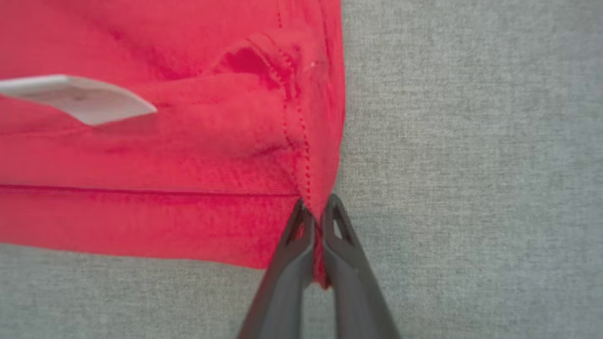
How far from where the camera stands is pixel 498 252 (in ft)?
0.355

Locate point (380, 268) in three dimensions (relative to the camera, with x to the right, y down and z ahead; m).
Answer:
(0.031, 0.039, 0.110)

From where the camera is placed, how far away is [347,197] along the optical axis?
113 millimetres

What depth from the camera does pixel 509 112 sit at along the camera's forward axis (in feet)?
0.364

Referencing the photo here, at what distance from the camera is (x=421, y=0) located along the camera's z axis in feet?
0.383

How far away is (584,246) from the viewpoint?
0.106 meters

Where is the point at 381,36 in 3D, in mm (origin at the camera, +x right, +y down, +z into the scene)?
(32, -54, 116)

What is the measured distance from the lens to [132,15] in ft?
0.395

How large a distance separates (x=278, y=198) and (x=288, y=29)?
0.218 ft

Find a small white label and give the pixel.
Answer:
[77,96]

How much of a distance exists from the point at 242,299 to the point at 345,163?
0.068 meters

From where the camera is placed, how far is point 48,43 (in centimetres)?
12.5

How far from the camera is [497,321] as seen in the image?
0.353ft

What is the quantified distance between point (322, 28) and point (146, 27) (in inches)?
2.87

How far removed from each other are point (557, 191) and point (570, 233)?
0.058 ft
